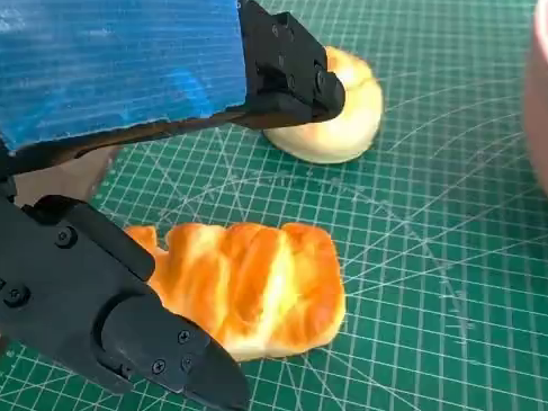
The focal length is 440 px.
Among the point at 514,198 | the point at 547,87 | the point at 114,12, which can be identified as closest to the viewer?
the point at 114,12

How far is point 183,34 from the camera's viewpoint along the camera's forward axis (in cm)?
7.0

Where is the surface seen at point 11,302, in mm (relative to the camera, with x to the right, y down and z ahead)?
(-45, 16, 73)

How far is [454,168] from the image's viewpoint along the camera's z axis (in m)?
0.261

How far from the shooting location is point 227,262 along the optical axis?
18.6 centimetres

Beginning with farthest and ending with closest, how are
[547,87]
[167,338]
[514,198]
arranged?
1. [514,198]
2. [547,87]
3. [167,338]

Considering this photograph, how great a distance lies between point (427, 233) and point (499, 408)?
85mm

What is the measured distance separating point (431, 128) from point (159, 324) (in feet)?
0.778

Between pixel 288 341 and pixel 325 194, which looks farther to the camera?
pixel 325 194

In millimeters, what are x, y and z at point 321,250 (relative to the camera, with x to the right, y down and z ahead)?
(20, 19, 191)

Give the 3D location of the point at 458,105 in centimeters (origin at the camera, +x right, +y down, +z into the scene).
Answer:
(12.0, -6.5, 29.1)

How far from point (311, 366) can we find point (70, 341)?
14.1cm

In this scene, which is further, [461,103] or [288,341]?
[461,103]

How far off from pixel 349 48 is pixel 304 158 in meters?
0.120

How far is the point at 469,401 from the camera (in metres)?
0.190

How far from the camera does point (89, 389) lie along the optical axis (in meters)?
0.200

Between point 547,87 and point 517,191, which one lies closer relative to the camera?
point 547,87

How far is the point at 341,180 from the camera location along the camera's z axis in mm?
261

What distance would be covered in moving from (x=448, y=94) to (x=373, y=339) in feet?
0.583

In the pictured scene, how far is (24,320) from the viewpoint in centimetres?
7.3

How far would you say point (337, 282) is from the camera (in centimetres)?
18.5

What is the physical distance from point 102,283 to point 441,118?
25.5cm

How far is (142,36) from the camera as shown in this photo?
64 millimetres
